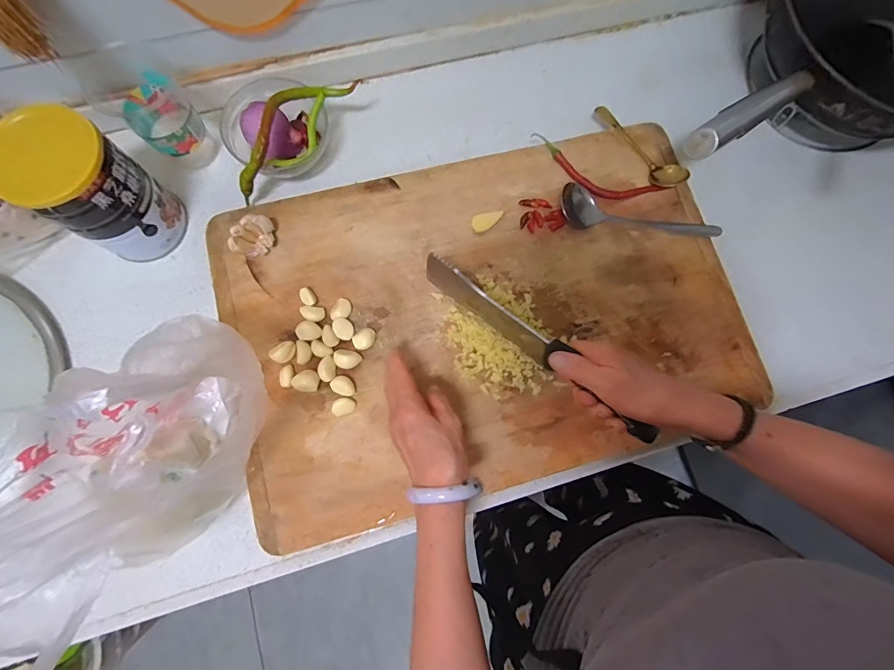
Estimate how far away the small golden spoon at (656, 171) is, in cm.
50.9
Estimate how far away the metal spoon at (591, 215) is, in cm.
49.0
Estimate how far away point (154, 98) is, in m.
0.43
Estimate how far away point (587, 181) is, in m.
0.49
